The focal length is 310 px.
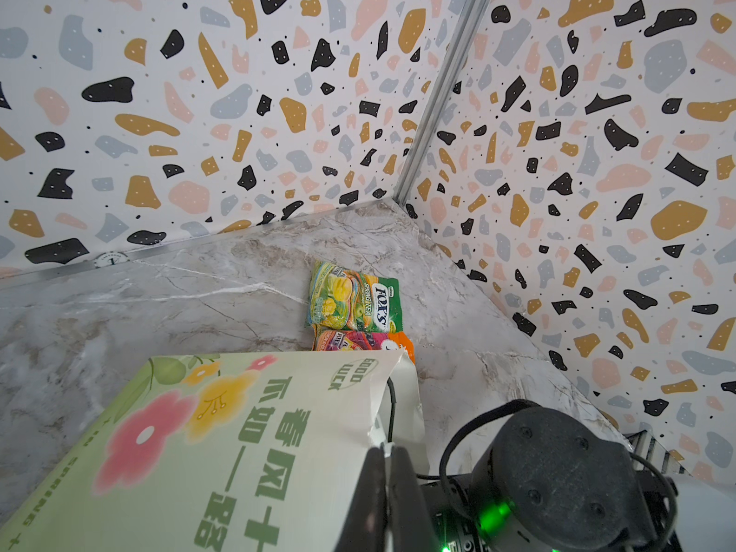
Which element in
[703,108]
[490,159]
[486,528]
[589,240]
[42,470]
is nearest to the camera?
[486,528]

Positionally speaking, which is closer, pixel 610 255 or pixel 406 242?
pixel 610 255

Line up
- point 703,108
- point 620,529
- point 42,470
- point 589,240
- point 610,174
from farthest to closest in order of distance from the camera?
point 589,240 > point 610,174 > point 703,108 > point 42,470 > point 620,529

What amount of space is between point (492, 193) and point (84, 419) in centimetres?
72.1

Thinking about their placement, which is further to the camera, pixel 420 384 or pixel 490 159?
pixel 490 159

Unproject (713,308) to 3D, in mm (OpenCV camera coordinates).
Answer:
(558, 48, 455)

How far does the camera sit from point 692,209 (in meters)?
0.450

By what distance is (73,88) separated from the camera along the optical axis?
1.170 feet

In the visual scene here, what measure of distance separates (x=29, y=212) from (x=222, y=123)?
0.788 ft

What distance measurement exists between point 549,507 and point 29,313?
54.4 cm

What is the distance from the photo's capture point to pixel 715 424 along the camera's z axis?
0.484 metres

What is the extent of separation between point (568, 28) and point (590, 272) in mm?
396

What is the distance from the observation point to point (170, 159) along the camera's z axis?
45.9cm

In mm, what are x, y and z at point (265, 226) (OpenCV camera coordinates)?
(-191, -85, 608)

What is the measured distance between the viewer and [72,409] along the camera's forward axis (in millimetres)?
345

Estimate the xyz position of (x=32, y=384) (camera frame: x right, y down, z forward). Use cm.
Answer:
(-34.8, 10.7, 35.1)

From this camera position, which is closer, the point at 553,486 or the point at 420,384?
the point at 553,486

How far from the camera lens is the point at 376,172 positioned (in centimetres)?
74.1

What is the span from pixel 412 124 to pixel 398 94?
3.63 inches

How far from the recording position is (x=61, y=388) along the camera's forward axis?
0.355 metres

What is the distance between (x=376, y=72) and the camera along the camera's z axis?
56.4 cm

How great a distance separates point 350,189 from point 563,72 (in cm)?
45.3

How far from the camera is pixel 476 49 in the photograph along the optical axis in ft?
2.009
